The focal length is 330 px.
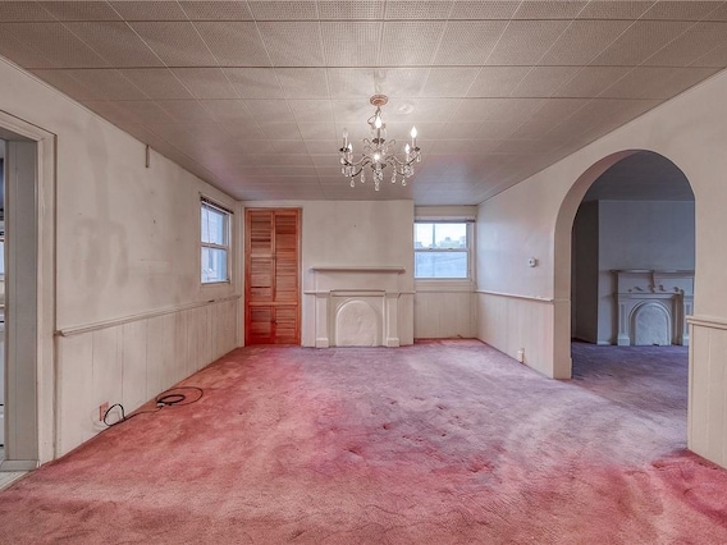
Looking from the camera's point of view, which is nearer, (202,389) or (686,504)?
(686,504)

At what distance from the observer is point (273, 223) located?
539 cm

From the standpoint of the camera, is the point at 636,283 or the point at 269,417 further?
the point at 636,283

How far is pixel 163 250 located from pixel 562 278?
168 inches

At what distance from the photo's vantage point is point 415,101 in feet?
7.54

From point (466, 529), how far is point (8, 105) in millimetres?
3268

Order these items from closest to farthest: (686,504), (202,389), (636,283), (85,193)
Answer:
(686,504) → (85,193) → (202,389) → (636,283)

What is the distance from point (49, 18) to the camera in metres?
1.50

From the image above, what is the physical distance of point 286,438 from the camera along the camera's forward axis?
234cm

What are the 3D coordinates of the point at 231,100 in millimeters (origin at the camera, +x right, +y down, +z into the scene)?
(-914, -1184, 2250)

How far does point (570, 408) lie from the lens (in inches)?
114

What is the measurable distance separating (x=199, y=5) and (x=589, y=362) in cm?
539

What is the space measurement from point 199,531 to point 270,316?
4033mm

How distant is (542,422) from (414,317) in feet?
10.9

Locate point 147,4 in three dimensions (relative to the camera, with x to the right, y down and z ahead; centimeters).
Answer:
(-95, -118, 144)

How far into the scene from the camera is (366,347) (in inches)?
208

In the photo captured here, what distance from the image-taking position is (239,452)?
2150 millimetres

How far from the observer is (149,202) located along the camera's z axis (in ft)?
10.1

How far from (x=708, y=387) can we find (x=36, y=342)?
166 inches

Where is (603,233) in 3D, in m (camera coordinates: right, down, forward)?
(4.10, -0.67, 5.76)

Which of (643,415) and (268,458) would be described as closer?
(268,458)

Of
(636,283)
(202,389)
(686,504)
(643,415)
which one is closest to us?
(686,504)

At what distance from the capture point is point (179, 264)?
11.8ft
